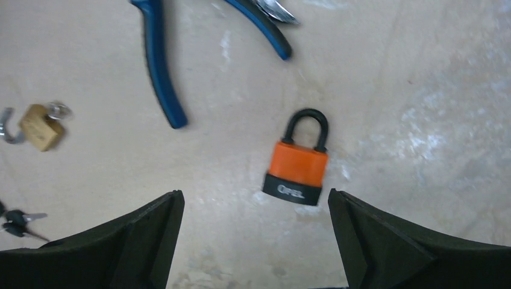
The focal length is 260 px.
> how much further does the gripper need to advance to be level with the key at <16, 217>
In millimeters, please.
~66 mm.
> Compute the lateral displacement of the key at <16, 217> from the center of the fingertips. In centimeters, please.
Left: 28.0 cm.
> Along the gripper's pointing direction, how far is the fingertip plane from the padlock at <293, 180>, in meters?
~0.036 m.
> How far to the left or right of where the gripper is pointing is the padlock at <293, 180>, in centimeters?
Right: 2.7 cm.
